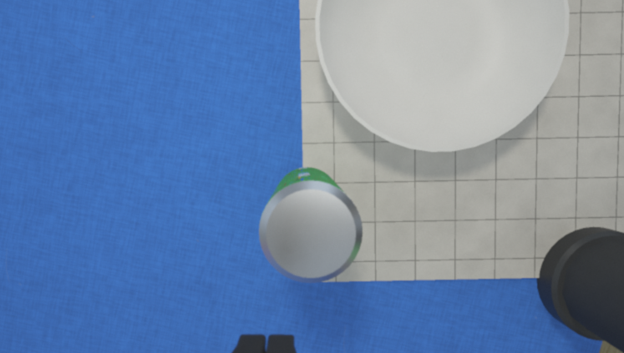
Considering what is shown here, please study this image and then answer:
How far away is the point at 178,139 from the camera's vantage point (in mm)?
331

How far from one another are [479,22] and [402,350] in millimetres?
279

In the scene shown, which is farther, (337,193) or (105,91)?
(105,91)

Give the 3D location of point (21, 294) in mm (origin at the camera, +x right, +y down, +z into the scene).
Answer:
(-249, 101, 337)

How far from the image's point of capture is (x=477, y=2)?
0.32 m

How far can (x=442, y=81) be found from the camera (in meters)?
0.33

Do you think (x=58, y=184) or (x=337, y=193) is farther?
(x=58, y=184)

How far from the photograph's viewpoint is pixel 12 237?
33.3 centimetres

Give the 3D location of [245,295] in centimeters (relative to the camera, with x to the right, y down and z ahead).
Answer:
(-5.7, 10.1, 34.3)

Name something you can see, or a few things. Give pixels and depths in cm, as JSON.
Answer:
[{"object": "bowl", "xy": [441, 51], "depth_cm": 32.4}, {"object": "can", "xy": [310, 227], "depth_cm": 20.1}]

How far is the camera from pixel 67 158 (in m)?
0.33

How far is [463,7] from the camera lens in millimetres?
322

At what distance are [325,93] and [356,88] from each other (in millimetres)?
29

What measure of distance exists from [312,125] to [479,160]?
0.14m

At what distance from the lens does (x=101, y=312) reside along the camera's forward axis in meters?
0.34

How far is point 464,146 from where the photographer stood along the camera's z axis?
0.30 m

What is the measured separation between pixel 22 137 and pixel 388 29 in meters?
0.31
